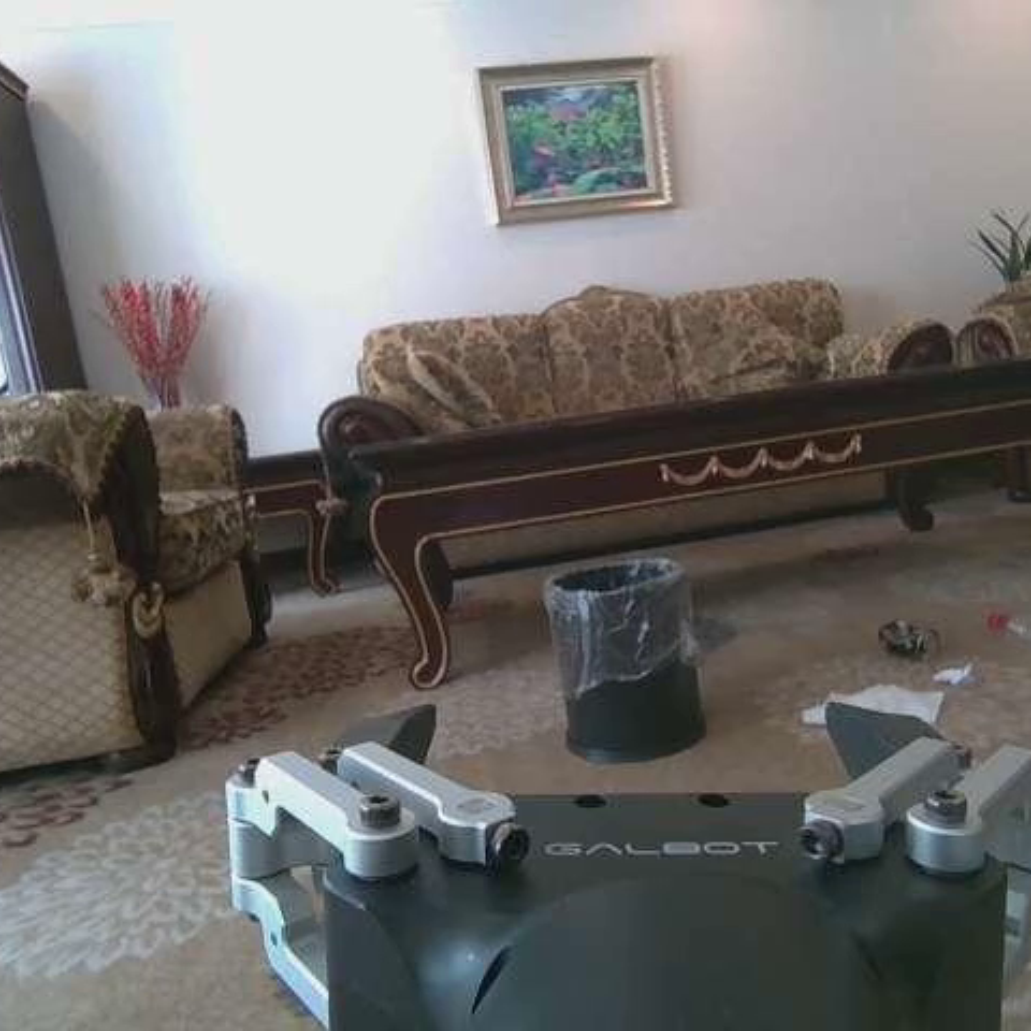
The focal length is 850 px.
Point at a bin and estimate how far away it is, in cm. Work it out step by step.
Pixel: (626, 656)
Opposite edges: (559, 671), (697, 650)
Apparent size = sqrt((697 - 559)^2 + (671 - 650)^2) = 140 px
True size: about 20.8 cm
Depth = focal length * true size / apparent size = 850 * 20.8 / 140 = 126.3 cm
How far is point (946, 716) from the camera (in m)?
1.25
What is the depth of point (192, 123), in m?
3.39
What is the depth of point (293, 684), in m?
1.89
